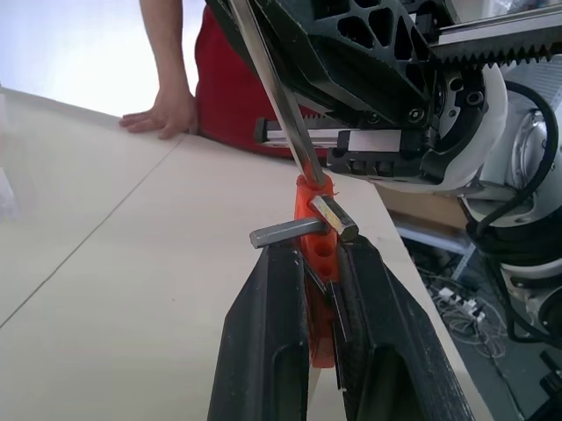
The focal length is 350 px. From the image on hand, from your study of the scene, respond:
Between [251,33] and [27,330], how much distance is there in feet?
0.925

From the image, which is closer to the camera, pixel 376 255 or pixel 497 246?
pixel 376 255

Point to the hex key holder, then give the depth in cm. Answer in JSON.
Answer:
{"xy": [318, 263], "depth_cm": 8.5}

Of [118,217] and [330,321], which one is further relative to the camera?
[118,217]

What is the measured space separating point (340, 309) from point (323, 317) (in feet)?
0.033

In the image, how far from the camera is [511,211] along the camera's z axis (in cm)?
21.0

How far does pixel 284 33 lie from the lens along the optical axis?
65 mm

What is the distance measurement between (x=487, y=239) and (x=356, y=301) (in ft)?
0.658

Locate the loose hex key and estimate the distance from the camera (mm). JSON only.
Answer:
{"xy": [278, 104], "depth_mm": 75}

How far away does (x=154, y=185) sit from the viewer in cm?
47.0

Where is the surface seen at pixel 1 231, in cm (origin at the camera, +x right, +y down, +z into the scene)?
(-26.5, 1.9, 32.4)

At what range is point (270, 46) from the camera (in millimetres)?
66

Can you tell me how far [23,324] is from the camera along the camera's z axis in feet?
0.821

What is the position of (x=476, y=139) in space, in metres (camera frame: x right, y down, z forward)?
(0.054, -0.020, 0.096)

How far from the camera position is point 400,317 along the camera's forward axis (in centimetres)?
6.5

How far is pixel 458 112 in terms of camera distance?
0.324ft

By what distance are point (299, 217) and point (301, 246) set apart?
0.035ft

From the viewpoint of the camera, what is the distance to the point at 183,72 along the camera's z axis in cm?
64.1
